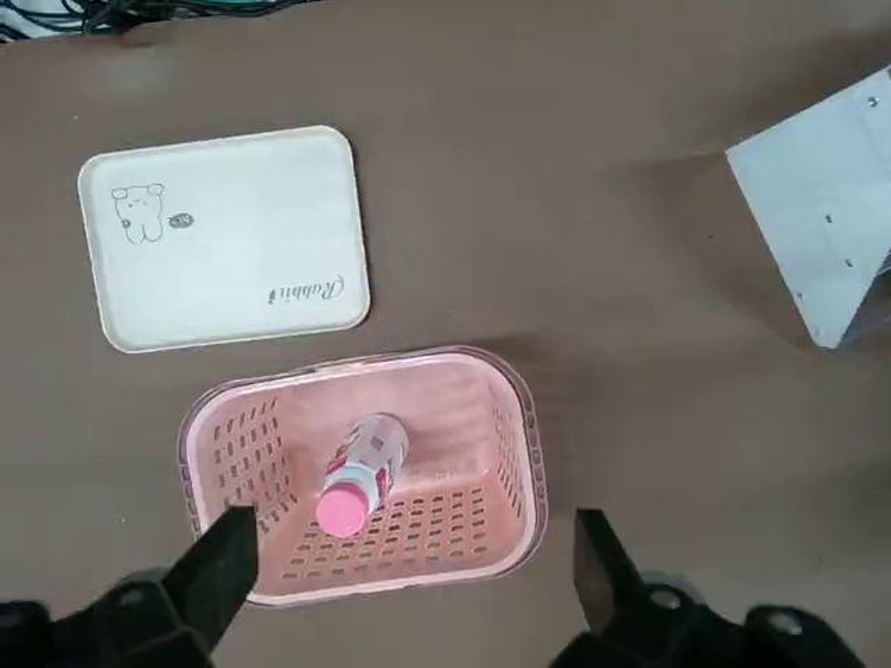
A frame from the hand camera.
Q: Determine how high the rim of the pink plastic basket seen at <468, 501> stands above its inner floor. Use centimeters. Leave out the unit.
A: 17.1
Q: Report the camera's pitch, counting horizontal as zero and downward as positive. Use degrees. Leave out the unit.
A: 85
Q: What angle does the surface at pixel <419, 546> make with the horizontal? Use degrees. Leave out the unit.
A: 86
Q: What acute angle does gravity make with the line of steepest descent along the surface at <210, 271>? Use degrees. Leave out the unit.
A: 90
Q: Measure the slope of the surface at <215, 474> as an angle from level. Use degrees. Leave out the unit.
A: 86
